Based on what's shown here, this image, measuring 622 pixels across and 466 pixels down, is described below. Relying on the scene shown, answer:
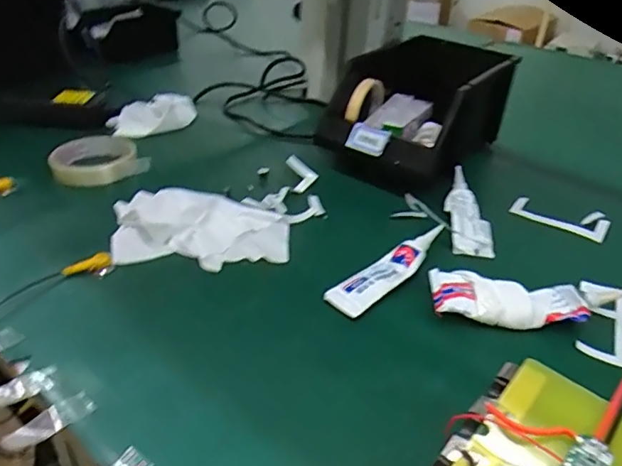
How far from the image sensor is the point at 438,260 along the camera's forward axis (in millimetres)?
533

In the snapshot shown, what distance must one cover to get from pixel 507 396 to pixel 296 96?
675mm

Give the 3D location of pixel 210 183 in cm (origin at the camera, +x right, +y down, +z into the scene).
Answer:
(-11.1, -5.4, 59.5)

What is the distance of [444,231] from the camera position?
22.11 inches

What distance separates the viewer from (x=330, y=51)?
2.672 ft

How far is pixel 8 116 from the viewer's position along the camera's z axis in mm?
732

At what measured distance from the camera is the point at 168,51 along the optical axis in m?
1.116

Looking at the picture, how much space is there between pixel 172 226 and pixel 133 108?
302 mm

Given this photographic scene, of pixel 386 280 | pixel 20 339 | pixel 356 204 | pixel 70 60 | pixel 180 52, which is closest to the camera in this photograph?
pixel 20 339

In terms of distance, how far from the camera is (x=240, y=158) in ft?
2.176

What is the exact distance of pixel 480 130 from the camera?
69.7 cm

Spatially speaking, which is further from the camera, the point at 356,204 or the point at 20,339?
the point at 356,204

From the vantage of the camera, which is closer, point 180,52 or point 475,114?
point 475,114

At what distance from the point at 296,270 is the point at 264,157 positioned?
22.0 cm

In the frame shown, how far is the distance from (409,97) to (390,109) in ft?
0.166

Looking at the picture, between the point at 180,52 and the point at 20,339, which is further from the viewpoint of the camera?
the point at 180,52

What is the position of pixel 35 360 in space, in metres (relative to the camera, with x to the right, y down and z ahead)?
(-0.203, 0.094, 0.398)

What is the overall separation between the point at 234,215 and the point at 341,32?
37.4 centimetres

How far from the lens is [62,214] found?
1.802 ft

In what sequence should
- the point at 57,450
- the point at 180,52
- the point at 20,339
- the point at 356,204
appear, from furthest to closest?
the point at 180,52
the point at 57,450
the point at 356,204
the point at 20,339

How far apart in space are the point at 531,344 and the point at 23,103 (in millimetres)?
711

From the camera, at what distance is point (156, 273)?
0.498m

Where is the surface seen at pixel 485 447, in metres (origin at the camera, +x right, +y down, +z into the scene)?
(0.088, 0.108, 0.275)
